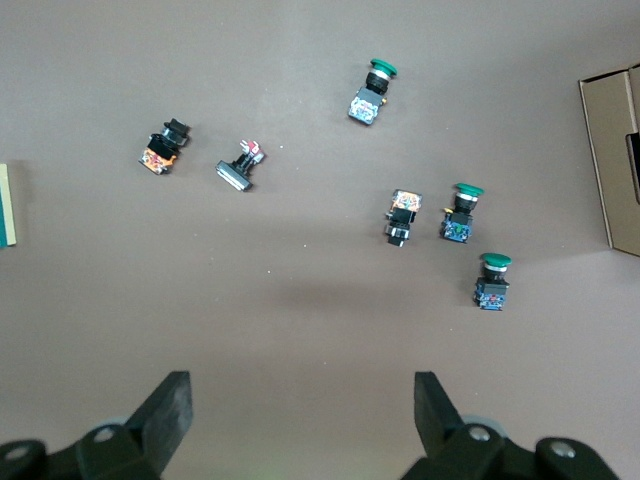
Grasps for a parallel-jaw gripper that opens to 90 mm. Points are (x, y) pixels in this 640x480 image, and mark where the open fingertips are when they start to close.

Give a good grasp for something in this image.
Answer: [[440, 206], [476, 217]]

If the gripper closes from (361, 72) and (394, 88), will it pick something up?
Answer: Yes

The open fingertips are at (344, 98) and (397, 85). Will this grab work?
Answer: Yes

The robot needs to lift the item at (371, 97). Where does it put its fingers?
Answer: [[353, 84], [392, 104]]

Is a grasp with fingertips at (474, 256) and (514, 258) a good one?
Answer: Yes

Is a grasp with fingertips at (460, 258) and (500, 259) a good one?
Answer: No

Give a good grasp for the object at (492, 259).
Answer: [[470, 278], [510, 282]]

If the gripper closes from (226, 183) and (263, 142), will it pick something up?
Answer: Yes

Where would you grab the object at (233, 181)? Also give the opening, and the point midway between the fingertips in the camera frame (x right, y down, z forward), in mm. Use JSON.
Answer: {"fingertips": [[243, 134], [248, 196]], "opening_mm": 86, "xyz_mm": [-107, -106, 542]}

